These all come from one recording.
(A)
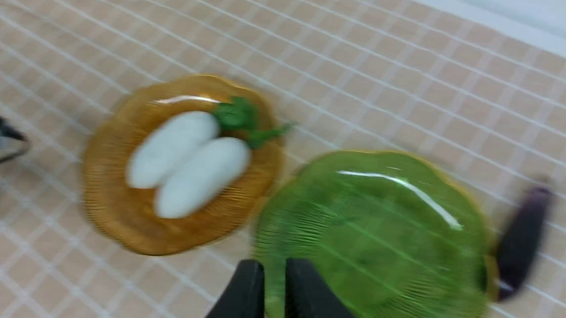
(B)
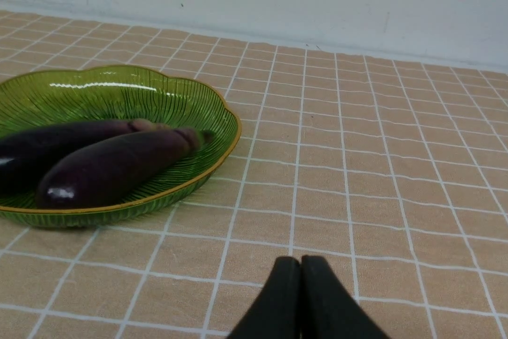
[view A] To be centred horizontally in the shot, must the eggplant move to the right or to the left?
left
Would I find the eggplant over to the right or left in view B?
left
